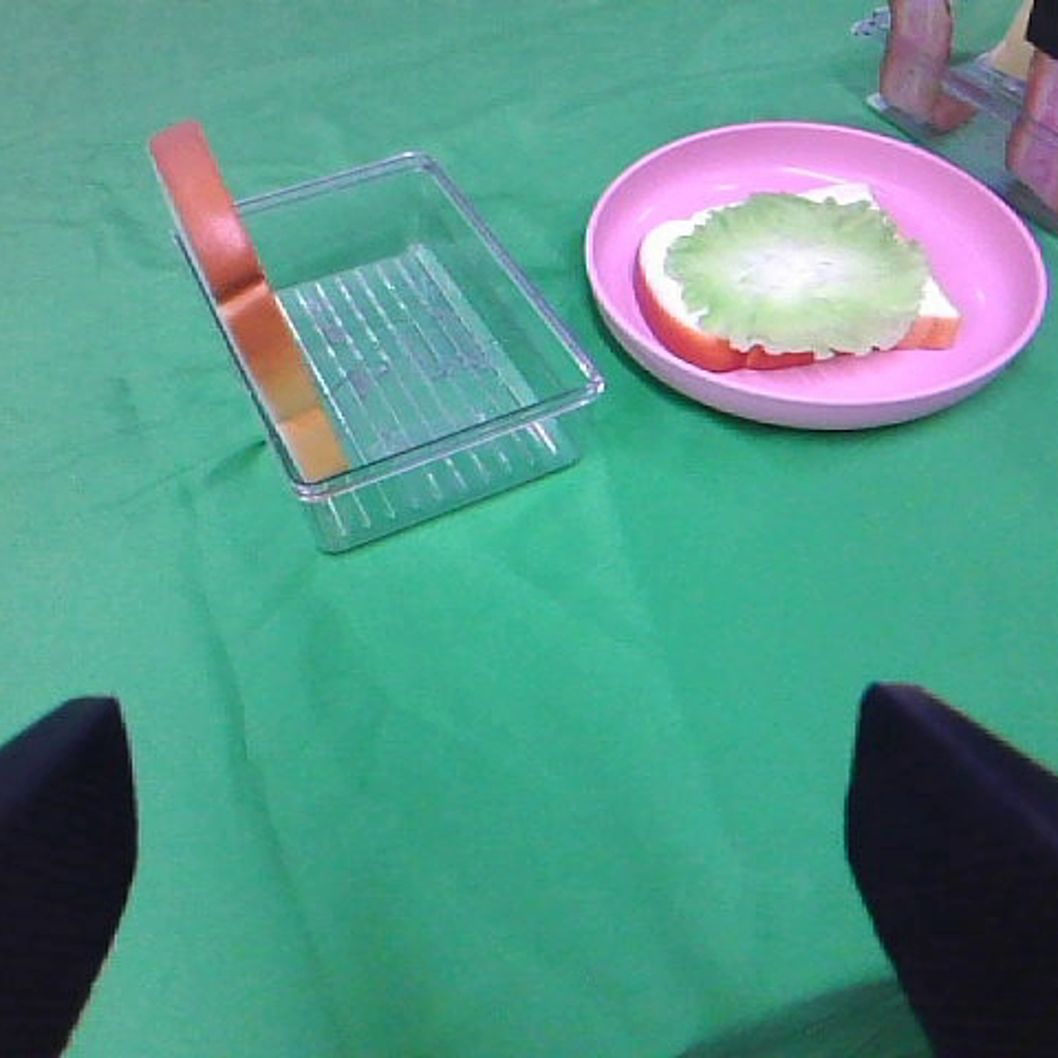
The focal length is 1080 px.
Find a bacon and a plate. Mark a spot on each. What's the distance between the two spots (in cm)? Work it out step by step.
Bacon: at (1052, 142), depth ≈ 54.5 cm
Plate: at (984, 254), depth ≈ 53.2 cm
Difference across the image ≈ 7.0 cm
Depth difference = 54.5 - 53.2 = 1.3 cm
Distance = √(difference across the image² + depth difference²) = √(7.0² + 1.3²) = 7.1 cm
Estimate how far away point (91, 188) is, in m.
0.620
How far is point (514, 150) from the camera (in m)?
0.633
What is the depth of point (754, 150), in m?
0.585
